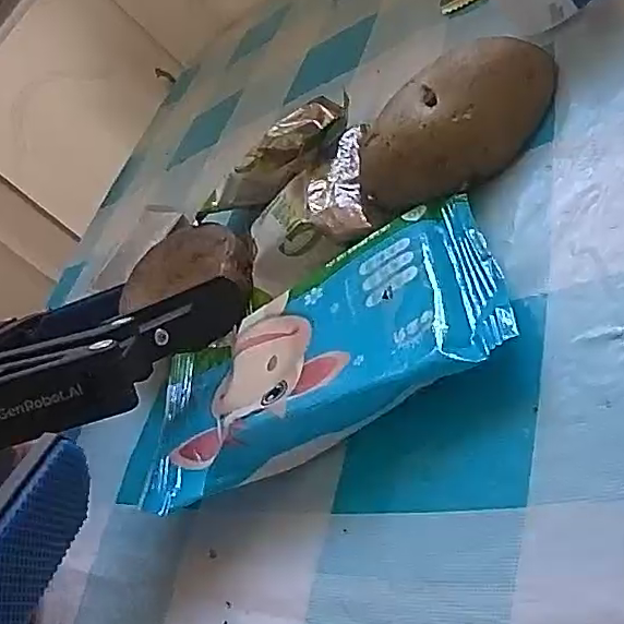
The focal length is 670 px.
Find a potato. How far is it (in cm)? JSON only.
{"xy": [466, 116], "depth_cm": 20.4}
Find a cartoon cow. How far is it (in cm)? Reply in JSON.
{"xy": [272, 372], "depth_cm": 19.4}
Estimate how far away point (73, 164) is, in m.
0.818
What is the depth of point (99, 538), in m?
0.222
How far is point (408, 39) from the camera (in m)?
0.316
